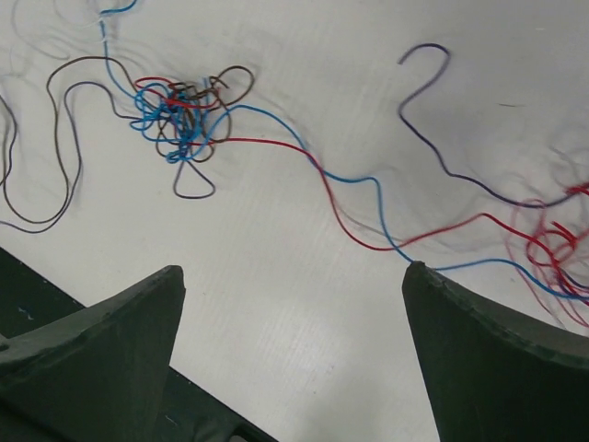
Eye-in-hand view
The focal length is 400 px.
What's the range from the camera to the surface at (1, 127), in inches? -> 15.5 inches
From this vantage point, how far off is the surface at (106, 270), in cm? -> 39.8 centimeters
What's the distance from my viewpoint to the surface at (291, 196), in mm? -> 299 millimeters
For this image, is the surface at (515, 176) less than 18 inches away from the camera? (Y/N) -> Y
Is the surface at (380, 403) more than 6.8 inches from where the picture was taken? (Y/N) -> Y
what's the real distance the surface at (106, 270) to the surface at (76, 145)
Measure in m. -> 0.125 meters
